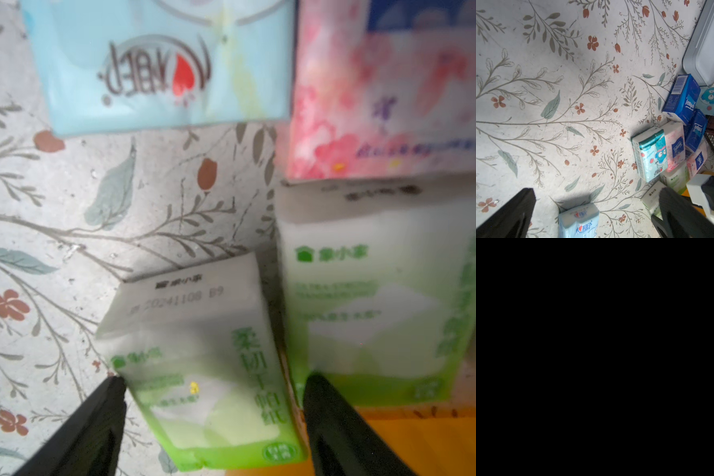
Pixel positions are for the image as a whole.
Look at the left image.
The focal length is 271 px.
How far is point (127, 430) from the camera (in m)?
0.145
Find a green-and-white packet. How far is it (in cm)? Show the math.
Pixel: (203, 377)
Opposite edges: (131, 393), (278, 355)
Span in pixels = √((278 − 131)² + (393 − 355)²) = 152 px
Real span ≈ 5.0 cm
Depth = focal length × real span / span in pixels = 271 × 5.0 / 152 = 8.9 cm
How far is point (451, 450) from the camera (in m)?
0.119
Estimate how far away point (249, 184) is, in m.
0.091
